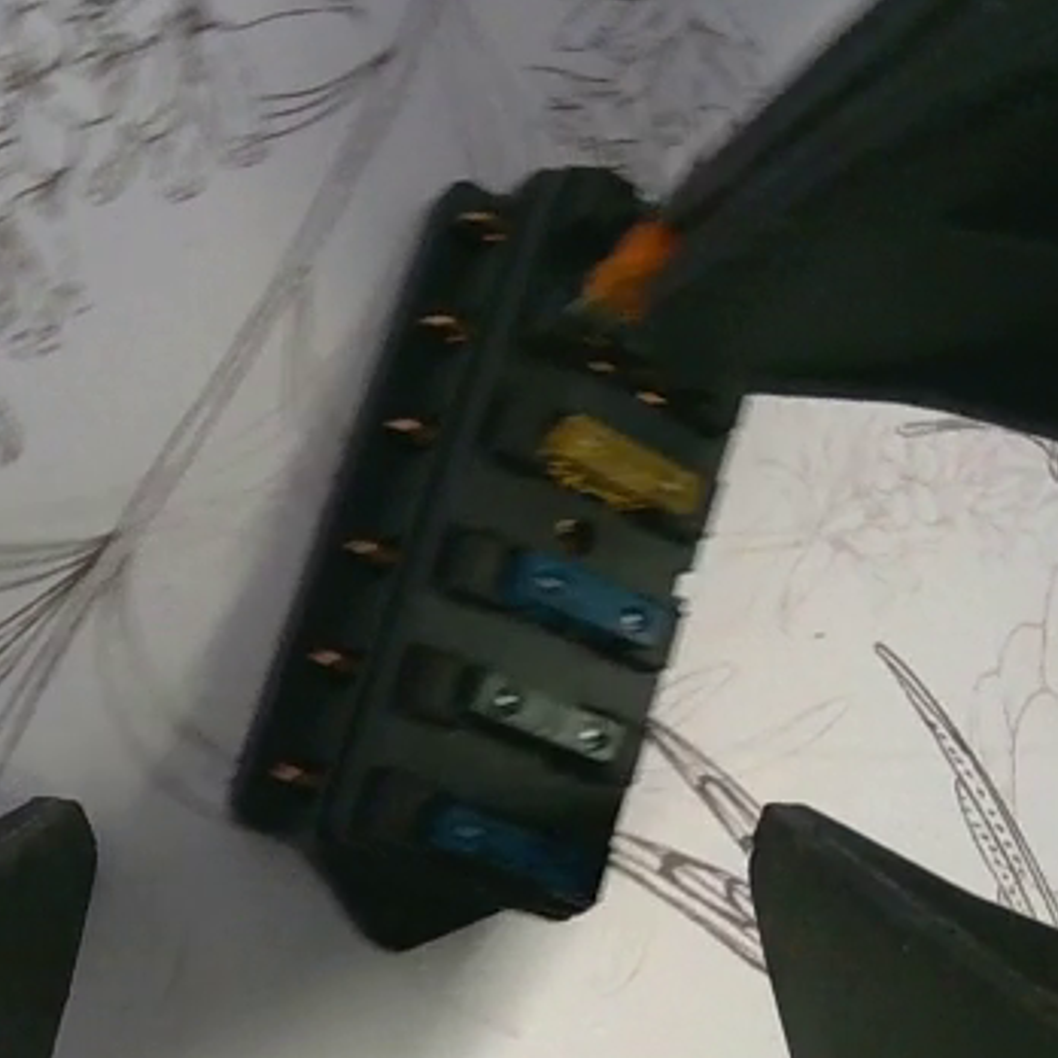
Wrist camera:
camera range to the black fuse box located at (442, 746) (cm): 14
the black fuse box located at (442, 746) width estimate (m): 0.05
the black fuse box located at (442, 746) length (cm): 11
